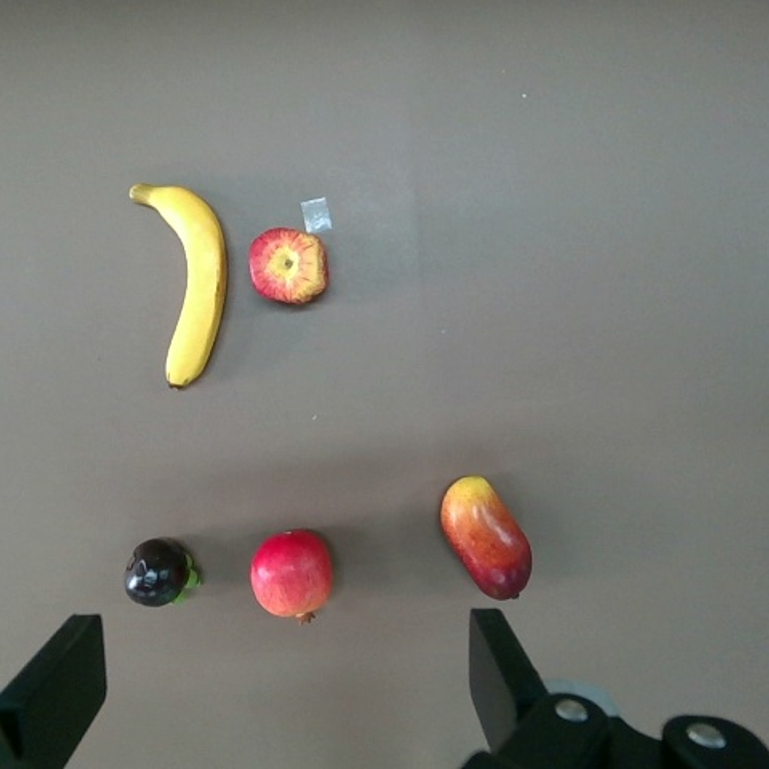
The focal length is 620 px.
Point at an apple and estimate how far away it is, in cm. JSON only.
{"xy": [287, 257], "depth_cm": 53.0}
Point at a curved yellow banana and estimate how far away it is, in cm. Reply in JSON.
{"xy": [188, 215], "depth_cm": 55.3}
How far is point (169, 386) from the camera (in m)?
0.602
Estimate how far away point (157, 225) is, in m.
0.582
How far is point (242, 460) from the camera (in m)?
0.611
